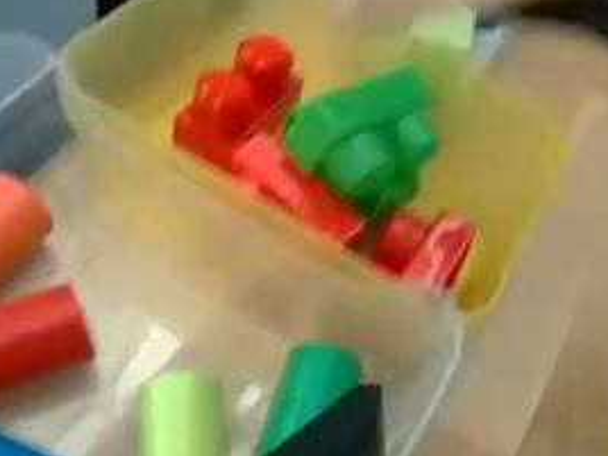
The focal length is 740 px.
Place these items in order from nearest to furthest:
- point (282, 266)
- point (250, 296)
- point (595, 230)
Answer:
point (282, 266)
point (250, 296)
point (595, 230)

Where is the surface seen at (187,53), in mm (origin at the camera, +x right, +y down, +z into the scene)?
(-53, -81, 367)

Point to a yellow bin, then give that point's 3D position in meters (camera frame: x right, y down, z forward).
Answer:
(130, 87), at (-0.073, -0.060, 0.342)

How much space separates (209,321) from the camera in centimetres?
31.0

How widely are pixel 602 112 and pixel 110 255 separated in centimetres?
30.0

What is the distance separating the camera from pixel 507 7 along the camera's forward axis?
0.173m

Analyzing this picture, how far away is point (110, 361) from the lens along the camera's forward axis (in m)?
0.292

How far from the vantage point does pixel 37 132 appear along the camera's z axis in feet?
1.044

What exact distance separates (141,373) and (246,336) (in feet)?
0.142

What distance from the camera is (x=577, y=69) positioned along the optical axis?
0.458m

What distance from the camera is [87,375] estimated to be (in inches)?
11.31

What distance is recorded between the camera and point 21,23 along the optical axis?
1589 millimetres

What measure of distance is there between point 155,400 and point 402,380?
0.092 meters

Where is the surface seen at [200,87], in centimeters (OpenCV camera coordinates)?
(-4.3, -6.0, 33.8)

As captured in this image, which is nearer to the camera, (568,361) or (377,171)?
(377,171)

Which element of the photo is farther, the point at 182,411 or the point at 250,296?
the point at 250,296

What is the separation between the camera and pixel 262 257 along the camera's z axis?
0.943 feet

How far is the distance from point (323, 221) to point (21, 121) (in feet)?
0.398
